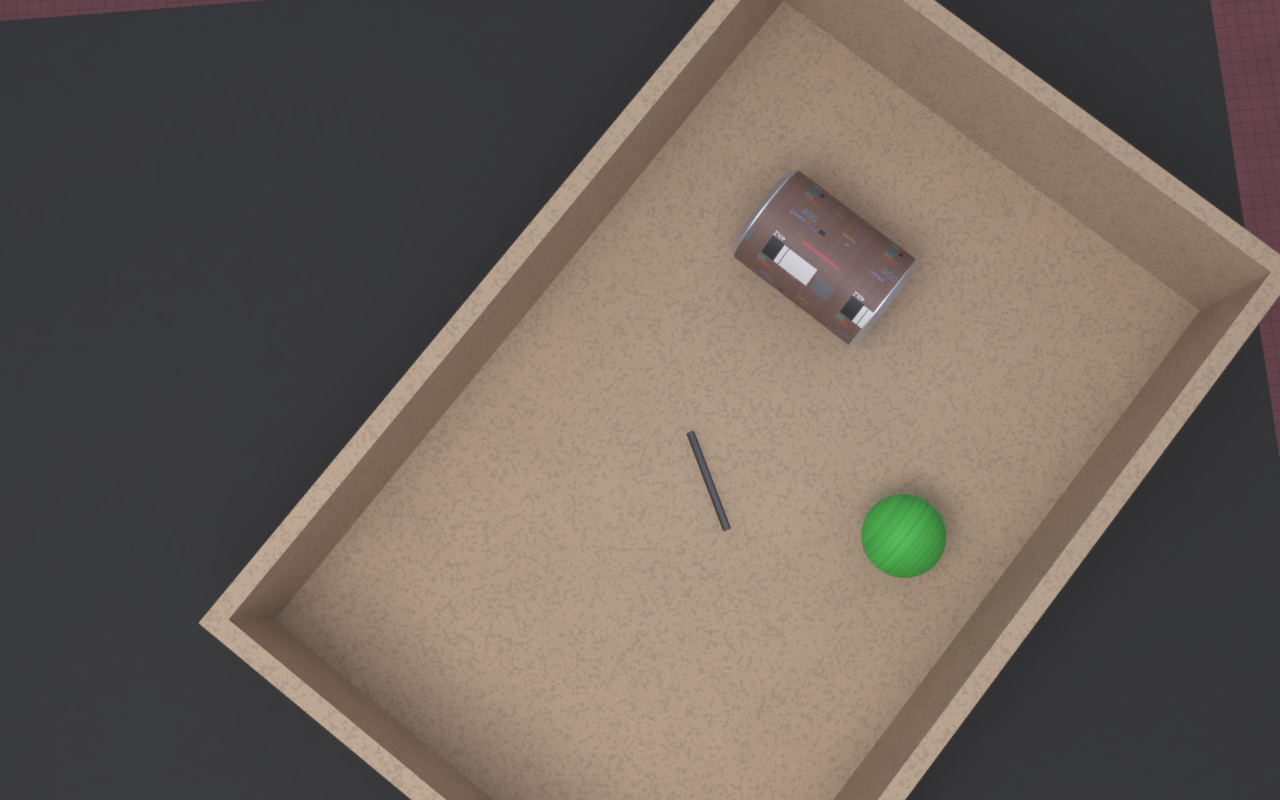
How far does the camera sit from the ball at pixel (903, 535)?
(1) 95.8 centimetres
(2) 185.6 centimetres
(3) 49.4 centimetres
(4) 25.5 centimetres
1
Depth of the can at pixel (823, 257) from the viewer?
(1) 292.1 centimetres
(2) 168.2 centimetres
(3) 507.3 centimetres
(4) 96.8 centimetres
4
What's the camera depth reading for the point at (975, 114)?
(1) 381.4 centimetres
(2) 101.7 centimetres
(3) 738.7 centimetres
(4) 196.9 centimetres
2
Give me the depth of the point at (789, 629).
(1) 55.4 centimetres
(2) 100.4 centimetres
2
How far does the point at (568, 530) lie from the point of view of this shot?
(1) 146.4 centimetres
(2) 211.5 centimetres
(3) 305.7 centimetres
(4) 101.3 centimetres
4
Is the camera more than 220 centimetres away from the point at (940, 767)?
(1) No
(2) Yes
1
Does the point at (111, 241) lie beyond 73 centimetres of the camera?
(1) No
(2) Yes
2
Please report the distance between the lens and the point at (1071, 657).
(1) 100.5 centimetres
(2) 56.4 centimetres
1
